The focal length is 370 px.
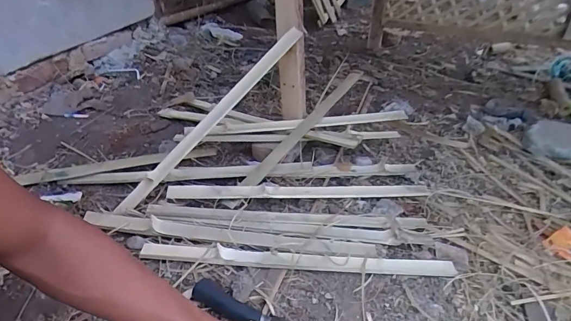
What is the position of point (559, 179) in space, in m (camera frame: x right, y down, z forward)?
(0.588, 0.041, 0.812)

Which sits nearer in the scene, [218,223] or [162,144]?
[218,223]

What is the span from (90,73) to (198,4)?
0.531m

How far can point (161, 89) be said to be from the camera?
100.8cm

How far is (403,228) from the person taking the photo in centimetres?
64.3

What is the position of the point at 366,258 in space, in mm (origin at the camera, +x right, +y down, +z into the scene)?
(129, 158, 594)

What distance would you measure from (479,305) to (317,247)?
251 mm

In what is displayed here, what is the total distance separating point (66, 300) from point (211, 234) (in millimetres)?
279

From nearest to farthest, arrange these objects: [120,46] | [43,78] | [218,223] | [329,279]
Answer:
[329,279] < [218,223] < [43,78] < [120,46]

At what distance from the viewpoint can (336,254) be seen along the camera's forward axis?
599 millimetres

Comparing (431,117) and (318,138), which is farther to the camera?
(431,117)

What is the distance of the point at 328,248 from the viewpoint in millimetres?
611

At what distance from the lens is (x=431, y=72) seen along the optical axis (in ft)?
4.298

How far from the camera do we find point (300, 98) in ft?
2.764

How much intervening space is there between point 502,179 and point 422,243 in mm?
333

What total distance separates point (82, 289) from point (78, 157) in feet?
1.623

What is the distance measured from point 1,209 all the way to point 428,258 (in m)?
0.576

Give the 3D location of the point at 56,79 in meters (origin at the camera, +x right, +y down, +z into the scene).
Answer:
(-0.591, -0.209, 0.972)

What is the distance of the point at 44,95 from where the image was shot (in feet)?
3.070

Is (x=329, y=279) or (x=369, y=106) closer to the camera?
(x=329, y=279)

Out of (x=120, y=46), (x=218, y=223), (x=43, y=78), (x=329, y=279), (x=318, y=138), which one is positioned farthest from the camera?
(x=120, y=46)

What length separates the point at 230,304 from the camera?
500mm

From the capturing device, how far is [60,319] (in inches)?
18.96
